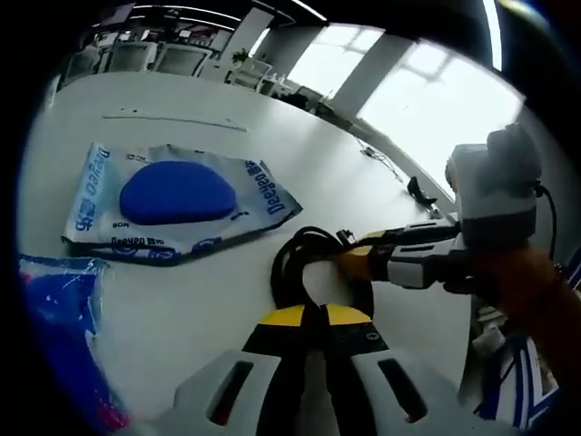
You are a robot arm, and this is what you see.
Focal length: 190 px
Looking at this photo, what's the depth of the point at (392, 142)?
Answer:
About 2055 millimeters
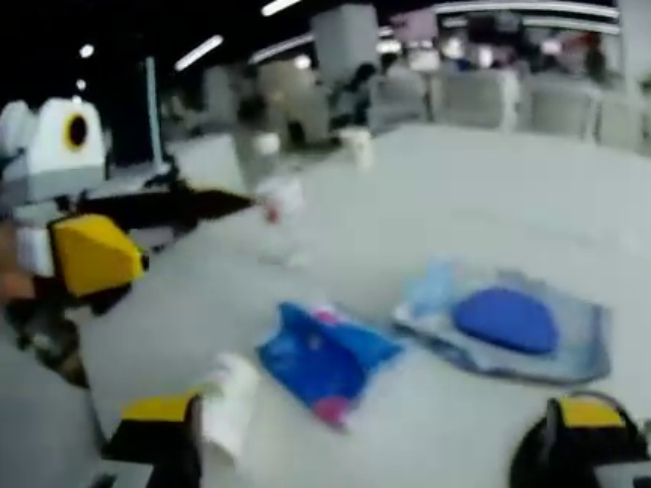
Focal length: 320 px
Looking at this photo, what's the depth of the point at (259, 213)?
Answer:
About 653 millimeters
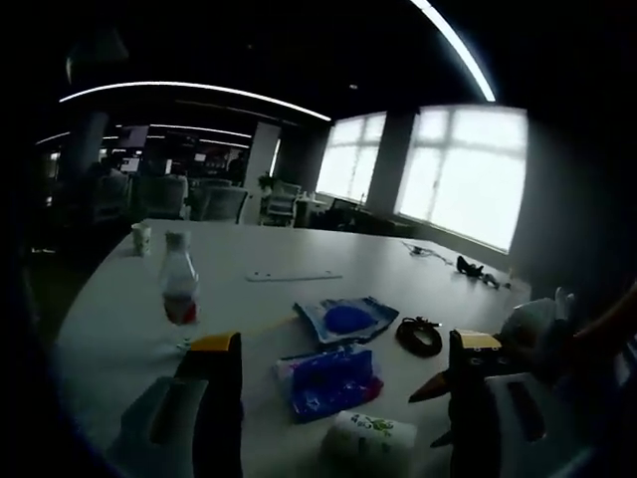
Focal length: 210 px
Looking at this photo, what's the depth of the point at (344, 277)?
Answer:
About 654 millimeters
